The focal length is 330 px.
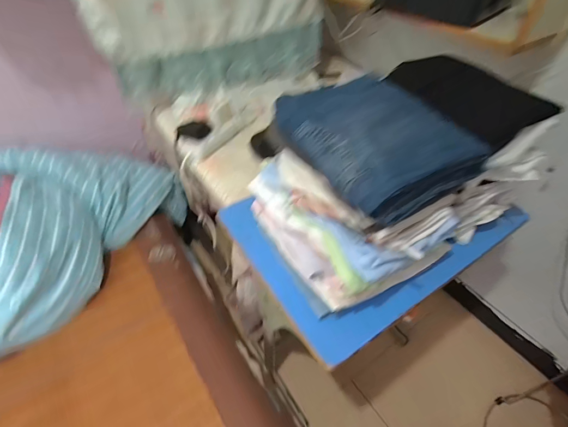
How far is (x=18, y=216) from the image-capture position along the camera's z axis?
32.54 inches

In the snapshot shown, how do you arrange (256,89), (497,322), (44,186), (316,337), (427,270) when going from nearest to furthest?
(316,337) < (427,270) < (44,186) < (256,89) < (497,322)

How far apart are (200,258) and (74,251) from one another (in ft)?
2.204

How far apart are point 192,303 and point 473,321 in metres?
1.197

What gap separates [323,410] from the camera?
110.4 centimetres

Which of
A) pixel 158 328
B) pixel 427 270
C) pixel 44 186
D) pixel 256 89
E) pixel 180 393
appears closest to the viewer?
pixel 427 270

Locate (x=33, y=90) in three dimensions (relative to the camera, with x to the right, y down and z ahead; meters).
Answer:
(-0.824, -0.404, 1.075)

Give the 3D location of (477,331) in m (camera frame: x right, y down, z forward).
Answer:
(0.831, 0.506, 1.401)

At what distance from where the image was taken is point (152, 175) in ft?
4.053

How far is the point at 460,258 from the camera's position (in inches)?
26.44

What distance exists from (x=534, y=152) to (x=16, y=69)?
140.6 cm

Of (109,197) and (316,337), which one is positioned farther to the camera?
(109,197)

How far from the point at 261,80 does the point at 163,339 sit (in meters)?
0.860

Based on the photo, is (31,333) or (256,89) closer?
(31,333)

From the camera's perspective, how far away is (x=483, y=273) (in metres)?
1.310

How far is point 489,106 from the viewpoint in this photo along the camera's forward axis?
0.619m

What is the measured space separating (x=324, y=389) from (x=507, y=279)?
2.615ft

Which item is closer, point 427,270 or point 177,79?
point 427,270

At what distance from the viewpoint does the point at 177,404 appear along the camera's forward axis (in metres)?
0.767

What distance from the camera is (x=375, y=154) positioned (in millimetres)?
424

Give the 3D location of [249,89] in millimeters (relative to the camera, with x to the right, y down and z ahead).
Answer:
(-117, -426, 1122)

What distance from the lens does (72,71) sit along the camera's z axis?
1108mm

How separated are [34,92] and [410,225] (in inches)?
49.04
